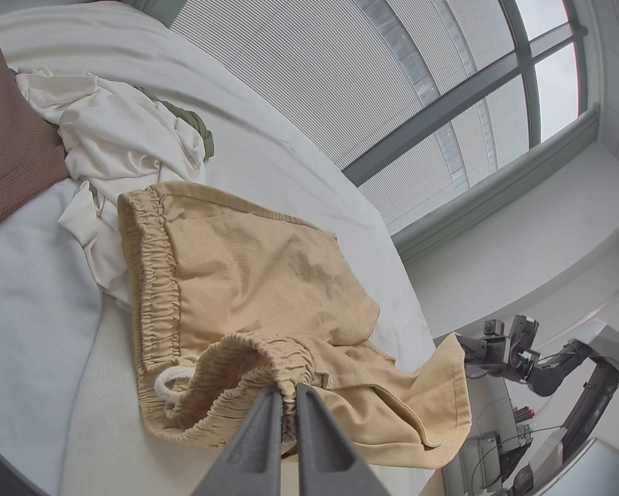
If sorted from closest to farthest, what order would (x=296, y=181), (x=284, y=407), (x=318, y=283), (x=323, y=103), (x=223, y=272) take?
(x=284, y=407)
(x=223, y=272)
(x=318, y=283)
(x=296, y=181)
(x=323, y=103)

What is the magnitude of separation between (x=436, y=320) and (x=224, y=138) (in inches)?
81.60

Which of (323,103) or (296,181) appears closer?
(296,181)

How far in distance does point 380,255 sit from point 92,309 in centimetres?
88.8

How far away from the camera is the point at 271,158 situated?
518mm

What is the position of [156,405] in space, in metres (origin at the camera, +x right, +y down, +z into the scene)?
(-0.104, 0.107, 0.107)

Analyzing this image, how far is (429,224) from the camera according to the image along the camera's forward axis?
1700 millimetres

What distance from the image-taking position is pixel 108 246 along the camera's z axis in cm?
12.2

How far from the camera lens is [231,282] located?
0.640ft

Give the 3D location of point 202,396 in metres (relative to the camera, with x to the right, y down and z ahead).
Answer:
(-0.060, 0.084, 0.100)

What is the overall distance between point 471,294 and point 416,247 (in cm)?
62.6

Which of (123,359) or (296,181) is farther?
(296,181)

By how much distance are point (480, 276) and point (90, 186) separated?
226.8 centimetres

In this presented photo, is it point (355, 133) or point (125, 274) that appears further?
point (355, 133)

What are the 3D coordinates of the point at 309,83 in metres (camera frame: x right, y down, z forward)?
(0.020, -0.866, 1.030)

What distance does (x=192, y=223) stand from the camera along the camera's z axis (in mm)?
194

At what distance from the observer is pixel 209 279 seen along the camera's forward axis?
0.174 m

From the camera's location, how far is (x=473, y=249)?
175.9cm

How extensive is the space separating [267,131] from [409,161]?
3.862ft

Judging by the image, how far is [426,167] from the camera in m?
1.508

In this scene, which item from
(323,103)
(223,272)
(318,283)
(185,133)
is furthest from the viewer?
(323,103)

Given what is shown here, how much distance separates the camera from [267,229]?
0.305 metres

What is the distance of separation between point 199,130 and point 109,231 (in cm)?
22.6
